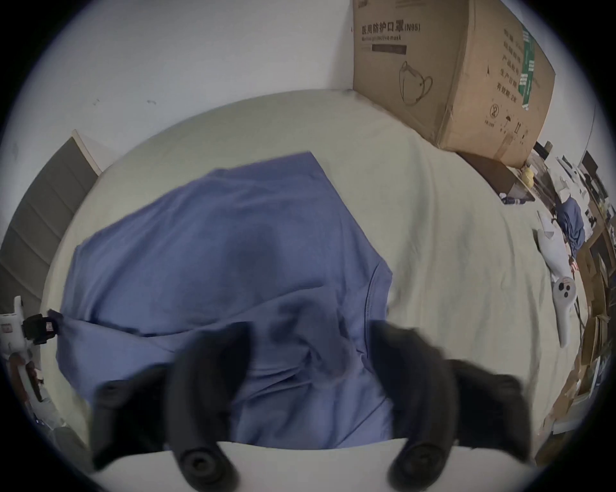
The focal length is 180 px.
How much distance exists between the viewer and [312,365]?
0.146 metres

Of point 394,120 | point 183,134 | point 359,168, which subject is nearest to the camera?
point 359,168

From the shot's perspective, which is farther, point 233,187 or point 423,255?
point 233,187

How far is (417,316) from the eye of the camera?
0.134 m

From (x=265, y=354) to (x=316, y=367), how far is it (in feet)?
0.161

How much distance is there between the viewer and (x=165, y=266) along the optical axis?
16.5cm

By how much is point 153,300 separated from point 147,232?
10.4cm

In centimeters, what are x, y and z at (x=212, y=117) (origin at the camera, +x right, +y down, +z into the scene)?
(-33.4, -45.2, 47.9)

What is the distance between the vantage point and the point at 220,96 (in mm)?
558

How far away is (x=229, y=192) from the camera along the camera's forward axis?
0.196 metres

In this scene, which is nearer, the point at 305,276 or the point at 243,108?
the point at 305,276

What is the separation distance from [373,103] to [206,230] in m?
0.632

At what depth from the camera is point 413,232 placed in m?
0.179

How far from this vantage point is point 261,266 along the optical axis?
16.1 cm

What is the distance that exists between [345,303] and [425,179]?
0.742 ft

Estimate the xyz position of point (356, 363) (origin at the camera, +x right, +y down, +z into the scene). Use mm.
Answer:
(46, 111, 146)

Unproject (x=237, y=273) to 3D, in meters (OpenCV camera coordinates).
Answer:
(-0.064, 0.024, 0.159)

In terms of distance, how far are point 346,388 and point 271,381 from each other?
0.070 m

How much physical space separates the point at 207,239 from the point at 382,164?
0.864 feet

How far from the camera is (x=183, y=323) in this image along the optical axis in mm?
144

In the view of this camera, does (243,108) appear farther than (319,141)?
Yes

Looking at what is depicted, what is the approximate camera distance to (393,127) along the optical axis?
0.339 m

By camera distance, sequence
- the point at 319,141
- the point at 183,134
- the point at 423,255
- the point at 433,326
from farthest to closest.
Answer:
the point at 183,134, the point at 319,141, the point at 423,255, the point at 433,326
